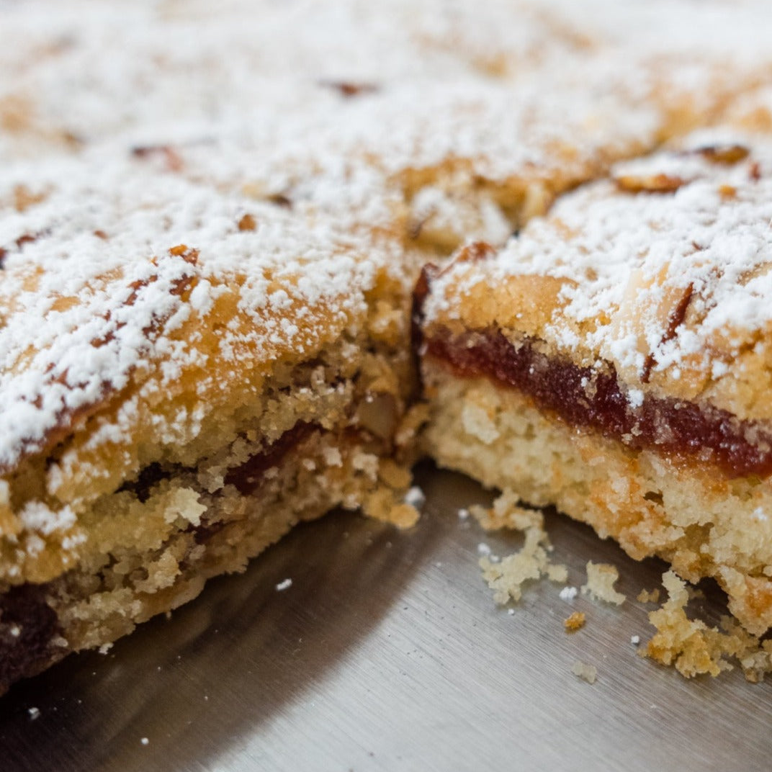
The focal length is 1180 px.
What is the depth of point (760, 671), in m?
0.111
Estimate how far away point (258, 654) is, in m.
0.115
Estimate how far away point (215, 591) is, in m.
0.120
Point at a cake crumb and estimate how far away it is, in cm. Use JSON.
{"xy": [711, 641], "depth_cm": 11.4}
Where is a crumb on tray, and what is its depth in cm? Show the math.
Position in the image: (523, 558)
Edges: (504, 491), (521, 595)
Apparent size = sqrt((521 - 504)^2 + (595 - 491)^2) = 105 px
Physical size: about 1.1 cm
Depth = focal length * physical size / apparent size = 1180 * 1.1 / 105 = 12.4 cm
